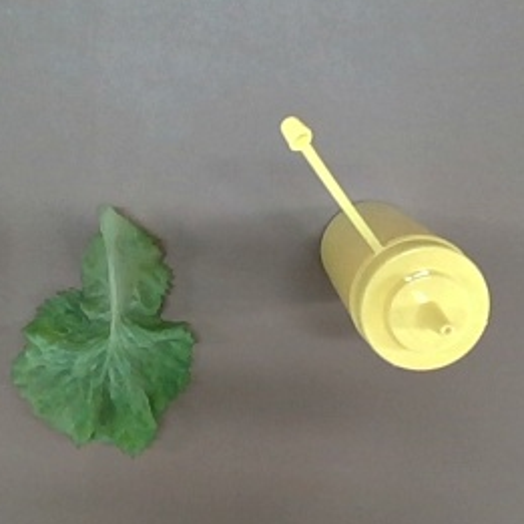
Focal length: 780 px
### If the wrist rolled 180 degrees so the camera is upside down, would the yellow squeeze bottle located at (x=414, y=294) show up to the right or left of the leaf located at (x=101, y=364)?
Left

### Suppose the leaf located at (x=101, y=364) leans over sideways onto the yellow squeeze bottle located at (x=414, y=294). Which side of the leaf located at (x=101, y=364) should be propped, right or left, camera's view?
Right

